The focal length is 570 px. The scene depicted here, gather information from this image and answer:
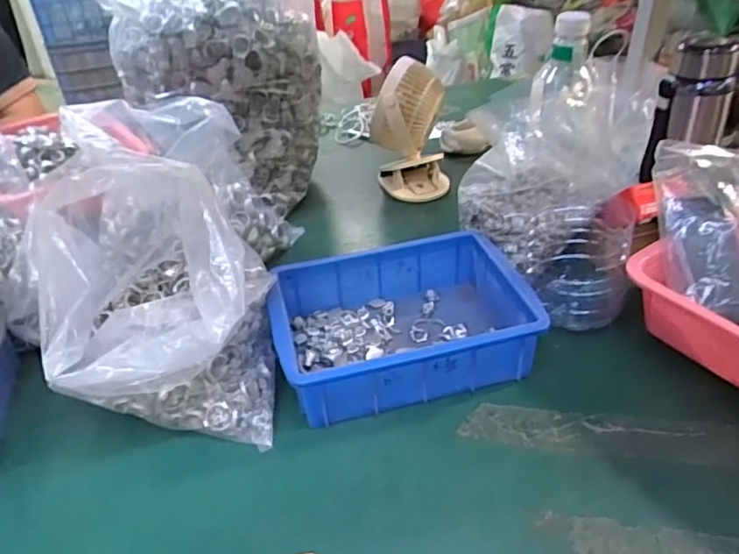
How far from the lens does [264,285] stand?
542 mm

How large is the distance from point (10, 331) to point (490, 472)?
49.2 cm

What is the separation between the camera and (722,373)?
0.51 m

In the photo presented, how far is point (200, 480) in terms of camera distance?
0.48 meters

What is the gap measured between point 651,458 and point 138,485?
432 millimetres

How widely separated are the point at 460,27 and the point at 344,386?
2000 millimetres

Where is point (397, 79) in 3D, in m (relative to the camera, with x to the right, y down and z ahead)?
(0.039, -0.277, 0.793)

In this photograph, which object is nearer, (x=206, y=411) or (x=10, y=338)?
(x=206, y=411)

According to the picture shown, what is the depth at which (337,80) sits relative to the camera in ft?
7.80

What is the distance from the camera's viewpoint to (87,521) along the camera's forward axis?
0.45 metres

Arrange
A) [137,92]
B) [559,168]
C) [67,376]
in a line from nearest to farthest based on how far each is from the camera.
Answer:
[67,376] < [559,168] < [137,92]

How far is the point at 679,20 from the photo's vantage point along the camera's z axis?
5.922ft

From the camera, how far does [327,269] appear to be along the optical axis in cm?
61.0

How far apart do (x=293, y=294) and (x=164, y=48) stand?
1.230 feet

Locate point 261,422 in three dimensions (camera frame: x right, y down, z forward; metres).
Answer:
(-0.097, 0.130, 0.508)

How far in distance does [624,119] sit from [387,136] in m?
0.31

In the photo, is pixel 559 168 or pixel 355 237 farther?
pixel 355 237

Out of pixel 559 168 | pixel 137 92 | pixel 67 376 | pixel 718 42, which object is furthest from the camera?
pixel 137 92

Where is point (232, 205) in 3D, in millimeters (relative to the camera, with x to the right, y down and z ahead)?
(-165, -86, 682)

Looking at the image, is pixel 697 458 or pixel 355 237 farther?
pixel 355 237

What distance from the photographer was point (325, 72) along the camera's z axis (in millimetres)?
2369

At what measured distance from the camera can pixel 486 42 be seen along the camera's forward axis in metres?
2.15

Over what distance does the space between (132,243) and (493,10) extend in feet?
6.19
